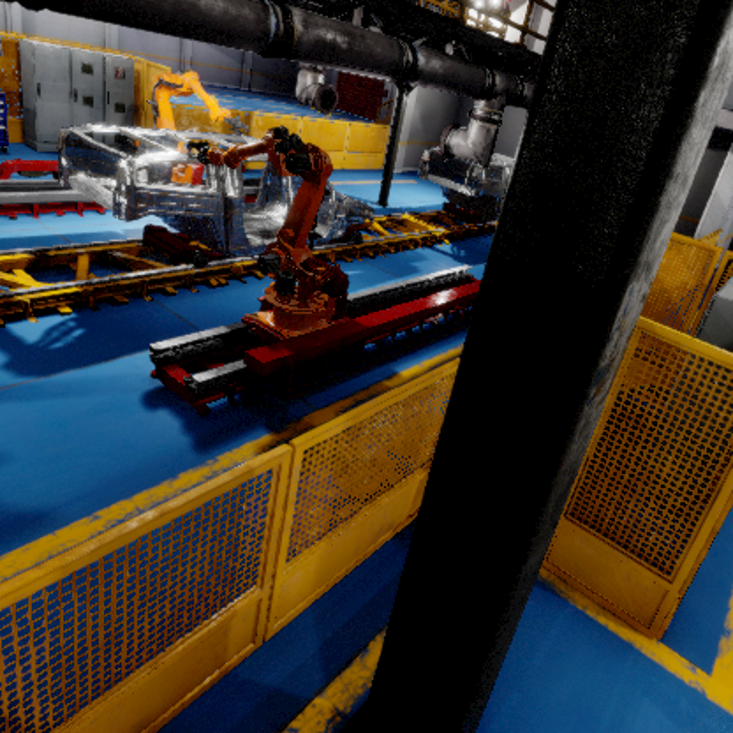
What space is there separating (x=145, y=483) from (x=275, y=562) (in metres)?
1.81

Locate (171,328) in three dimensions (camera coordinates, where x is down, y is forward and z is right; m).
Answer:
(-0.49, 7.06, -2.27)

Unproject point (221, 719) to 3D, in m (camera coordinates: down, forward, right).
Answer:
(1.89, 3.42, -0.75)

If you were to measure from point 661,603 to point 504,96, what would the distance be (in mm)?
7358

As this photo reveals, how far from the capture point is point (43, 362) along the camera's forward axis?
239 inches

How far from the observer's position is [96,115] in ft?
43.5

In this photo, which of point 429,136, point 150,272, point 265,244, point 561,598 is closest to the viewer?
point 561,598

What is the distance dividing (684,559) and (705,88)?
3575 millimetres

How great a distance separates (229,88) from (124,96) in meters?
22.0

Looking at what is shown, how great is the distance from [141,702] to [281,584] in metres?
0.85

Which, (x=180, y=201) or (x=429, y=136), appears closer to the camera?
(x=180, y=201)

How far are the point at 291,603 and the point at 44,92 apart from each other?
1285cm

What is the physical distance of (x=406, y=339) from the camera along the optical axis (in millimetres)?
7864

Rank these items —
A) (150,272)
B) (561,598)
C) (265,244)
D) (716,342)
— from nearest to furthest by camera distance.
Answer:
1. (561,598)
2. (716,342)
3. (150,272)
4. (265,244)

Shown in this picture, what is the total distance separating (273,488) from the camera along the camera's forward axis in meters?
3.16

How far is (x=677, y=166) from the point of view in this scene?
1363 millimetres

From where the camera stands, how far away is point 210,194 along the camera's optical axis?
24.3ft

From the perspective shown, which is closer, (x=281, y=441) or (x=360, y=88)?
(x=281, y=441)

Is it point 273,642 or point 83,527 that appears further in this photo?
point 83,527

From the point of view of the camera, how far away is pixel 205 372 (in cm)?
563

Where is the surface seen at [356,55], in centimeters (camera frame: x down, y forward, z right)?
(-340, 588, -10)

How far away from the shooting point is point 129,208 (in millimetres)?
6817

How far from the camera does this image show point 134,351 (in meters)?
6.49
